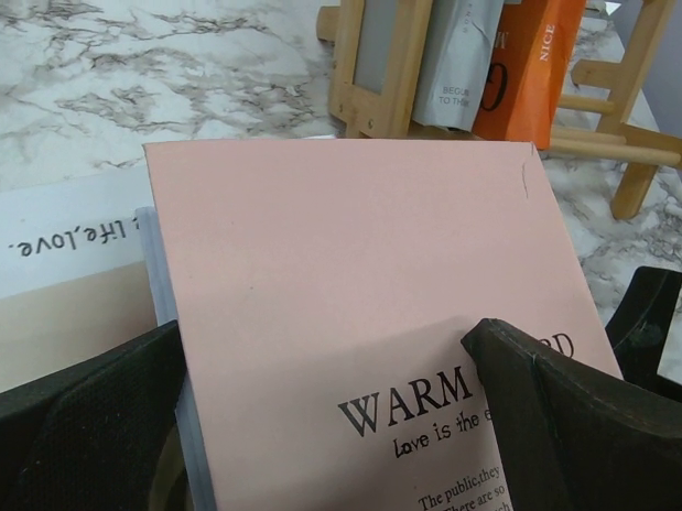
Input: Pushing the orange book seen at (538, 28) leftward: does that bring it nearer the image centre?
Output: yes
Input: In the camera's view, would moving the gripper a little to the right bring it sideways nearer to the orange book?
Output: yes
